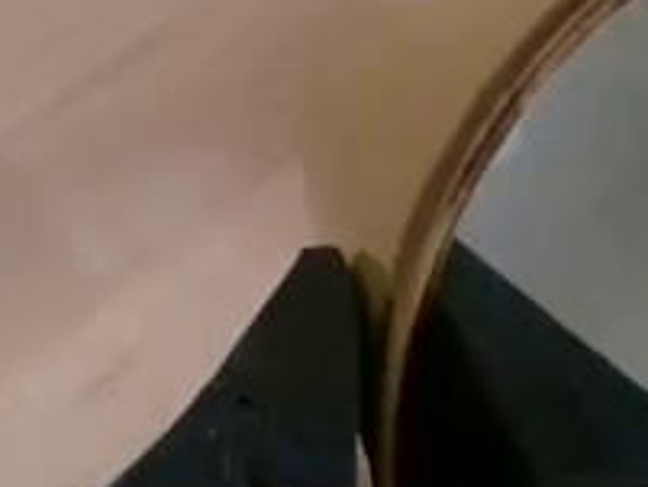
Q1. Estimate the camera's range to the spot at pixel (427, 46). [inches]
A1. 10.4

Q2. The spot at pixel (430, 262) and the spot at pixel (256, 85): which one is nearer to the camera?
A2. spot at pixel (430, 262)

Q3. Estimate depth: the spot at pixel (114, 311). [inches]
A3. 10.0

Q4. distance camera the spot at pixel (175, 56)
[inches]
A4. 9.5

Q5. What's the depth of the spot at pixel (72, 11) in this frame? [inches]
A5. 9.0

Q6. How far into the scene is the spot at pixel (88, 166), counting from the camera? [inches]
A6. 9.5

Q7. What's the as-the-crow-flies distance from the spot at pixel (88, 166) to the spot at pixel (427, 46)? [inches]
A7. 3.5

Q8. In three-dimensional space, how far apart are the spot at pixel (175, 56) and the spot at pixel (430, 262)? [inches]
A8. 6.2

